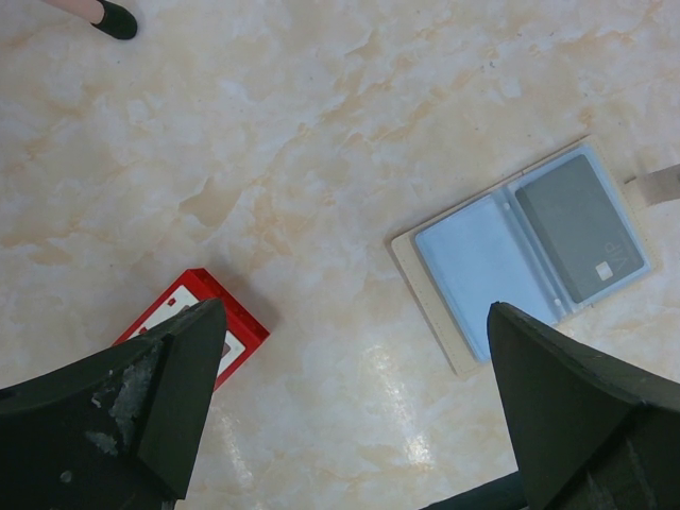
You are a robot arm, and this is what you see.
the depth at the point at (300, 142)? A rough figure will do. about 31 centimetres
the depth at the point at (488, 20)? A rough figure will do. about 31 centimetres
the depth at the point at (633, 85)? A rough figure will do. about 31 centimetres
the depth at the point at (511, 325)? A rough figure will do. about 12 centimetres
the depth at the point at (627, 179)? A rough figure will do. about 31 centimetres
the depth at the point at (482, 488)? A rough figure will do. about 31 centimetres
